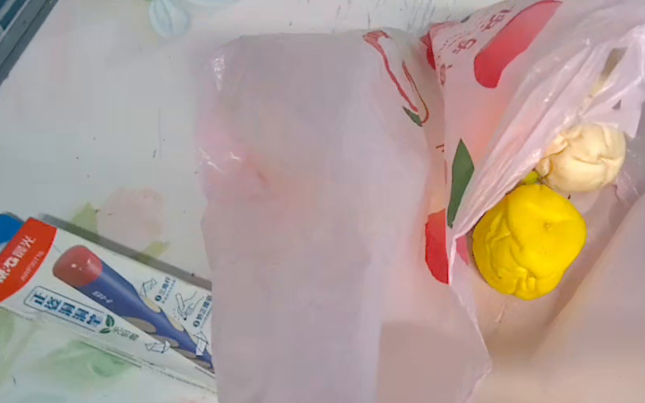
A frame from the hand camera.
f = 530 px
Please estimate how far pixel x=32, y=3 lies from pixel x=63, y=38.
A: 4.1 inches
B: 1.1 inches
C: 2.1 inches
A
Pick the nearer of pixel x=636, y=204 and pixel x=14, y=158.
A: pixel x=636, y=204
B: pixel x=14, y=158
A
Looking at this photo, is pixel x=32, y=3 farther from the camera than pixel x=176, y=364?
A: Yes
B: No
A
pixel x=547, y=169 further than 19 inches from cam
A: Yes
B: No
B
Find the distance between pixel x=537, y=274 and the camera.
A: 11.0 inches
B: 22.3 inches
A
